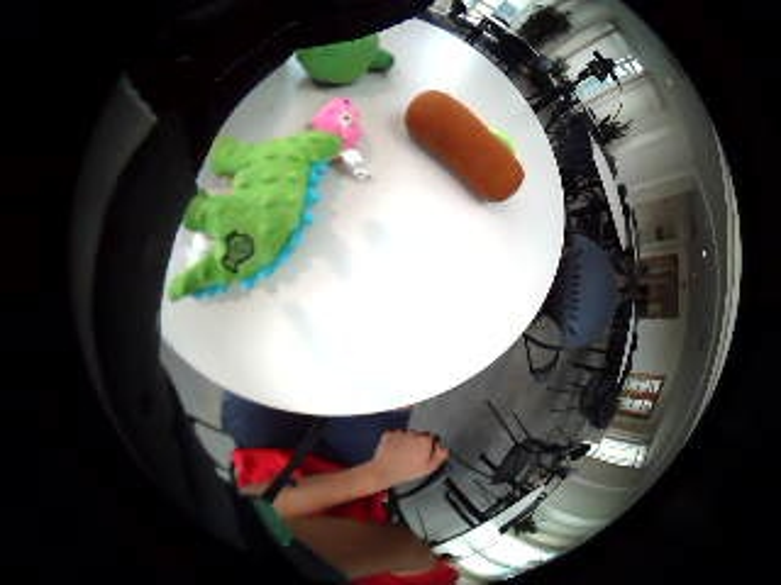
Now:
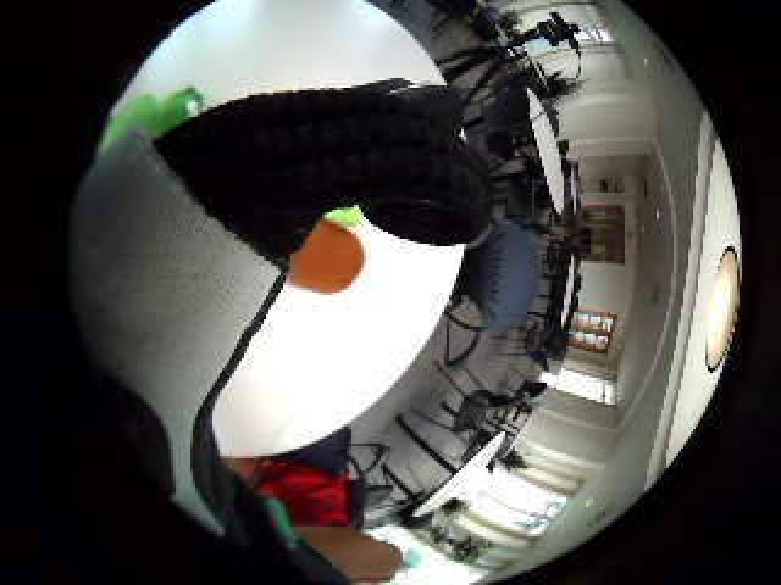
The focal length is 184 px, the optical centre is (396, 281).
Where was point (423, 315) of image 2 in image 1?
[543, 266]
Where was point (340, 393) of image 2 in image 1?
[475, 318]
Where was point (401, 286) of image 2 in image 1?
[529, 230]
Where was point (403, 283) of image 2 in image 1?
[530, 229]
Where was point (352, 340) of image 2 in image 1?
[497, 258]
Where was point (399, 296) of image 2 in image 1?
[528, 237]
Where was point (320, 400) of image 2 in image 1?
[456, 319]
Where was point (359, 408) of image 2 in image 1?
[484, 351]
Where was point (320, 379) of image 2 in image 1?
[465, 288]
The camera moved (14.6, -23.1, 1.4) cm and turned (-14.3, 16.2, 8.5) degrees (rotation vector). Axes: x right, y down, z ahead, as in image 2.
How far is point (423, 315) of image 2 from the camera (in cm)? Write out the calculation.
In image 1: (543, 266)
Lens distortion: too large to triangulate
Depth ≈ 36.7 cm
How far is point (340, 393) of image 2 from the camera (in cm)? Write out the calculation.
In image 1: (475, 318)
Lens distortion: too large to triangulate
Depth ≈ 29.3 cm
